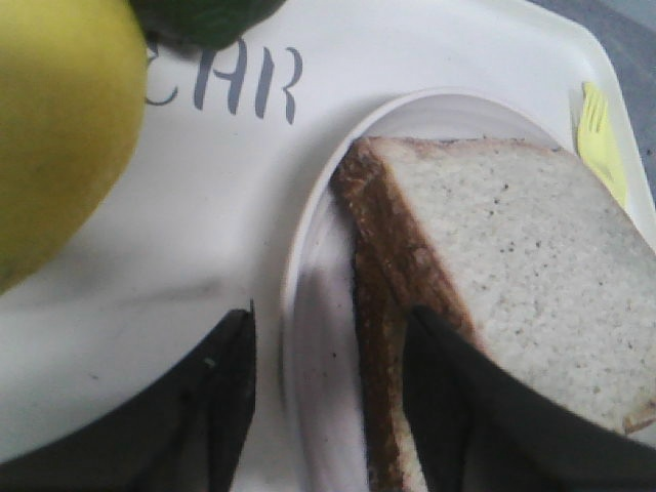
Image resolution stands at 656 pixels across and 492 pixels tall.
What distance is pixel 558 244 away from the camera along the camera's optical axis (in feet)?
0.581

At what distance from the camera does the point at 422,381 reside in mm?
102

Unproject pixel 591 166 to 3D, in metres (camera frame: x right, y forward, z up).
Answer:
(0.154, 0.297, 0.033)

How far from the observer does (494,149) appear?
0.188 metres

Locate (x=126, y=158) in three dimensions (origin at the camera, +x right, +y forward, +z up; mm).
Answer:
(-42, 105, 14)

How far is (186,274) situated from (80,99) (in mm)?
71

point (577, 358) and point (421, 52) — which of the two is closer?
point (577, 358)

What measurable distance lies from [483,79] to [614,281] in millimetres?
126

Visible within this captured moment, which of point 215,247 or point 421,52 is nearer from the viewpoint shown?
point 215,247

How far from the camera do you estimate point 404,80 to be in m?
0.228

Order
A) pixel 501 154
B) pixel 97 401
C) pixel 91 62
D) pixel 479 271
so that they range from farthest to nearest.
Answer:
pixel 501 154, pixel 479 271, pixel 97 401, pixel 91 62

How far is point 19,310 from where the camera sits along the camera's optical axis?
12.2cm

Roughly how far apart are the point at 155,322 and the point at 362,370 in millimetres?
67

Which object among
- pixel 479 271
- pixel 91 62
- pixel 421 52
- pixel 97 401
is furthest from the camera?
pixel 421 52

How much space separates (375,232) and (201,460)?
8.9cm

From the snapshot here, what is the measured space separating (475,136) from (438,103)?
3.1 cm

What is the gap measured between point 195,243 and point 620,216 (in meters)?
0.174

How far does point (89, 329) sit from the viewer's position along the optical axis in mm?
130

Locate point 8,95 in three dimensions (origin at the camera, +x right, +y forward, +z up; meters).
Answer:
(-0.050, 0.080, 0.020)

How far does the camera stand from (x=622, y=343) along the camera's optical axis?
0.171 m

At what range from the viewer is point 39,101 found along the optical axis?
83mm

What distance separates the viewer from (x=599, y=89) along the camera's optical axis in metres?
0.327

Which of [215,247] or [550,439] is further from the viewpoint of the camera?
[215,247]
